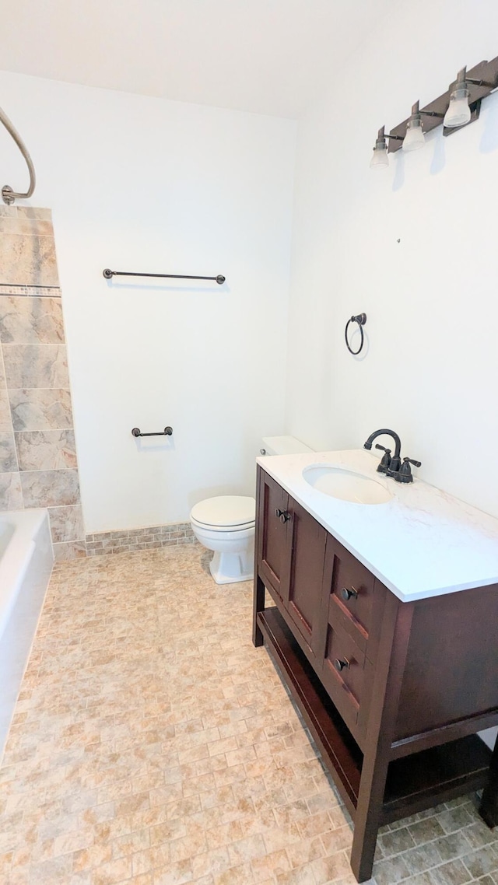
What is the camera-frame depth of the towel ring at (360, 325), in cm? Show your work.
Edge pixels: (360, 313), (355, 356)
Actual span parallel to the image plane ≈ 18.9 cm
Span in the image = √((360 - 355)² + (356 - 313)²) = 43 px
Focal length ≈ 410 px
Distance from the camera = focal length × actual span / span in the image = 410 × 18.9 / 43 = 180.2 cm
